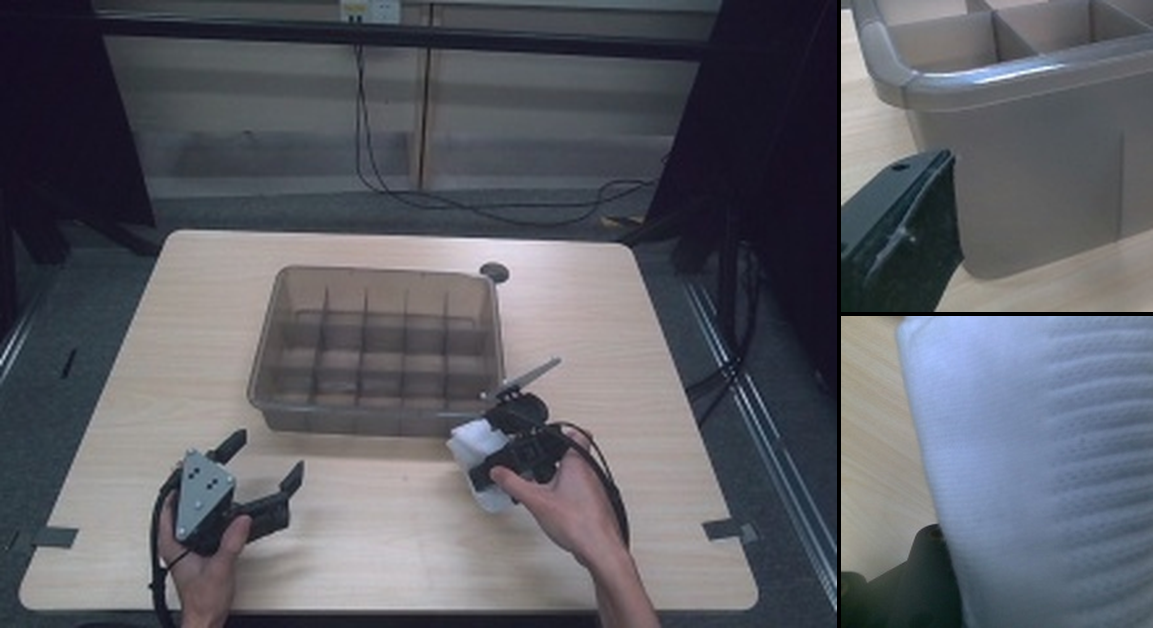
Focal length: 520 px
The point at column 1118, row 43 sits 14.1 cm from the camera.
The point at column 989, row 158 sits 15.2 cm from the camera.
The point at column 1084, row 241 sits 18.3 cm from the camera.
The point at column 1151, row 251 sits 18.3 cm from the camera.
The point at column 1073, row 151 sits 15.8 cm from the camera.
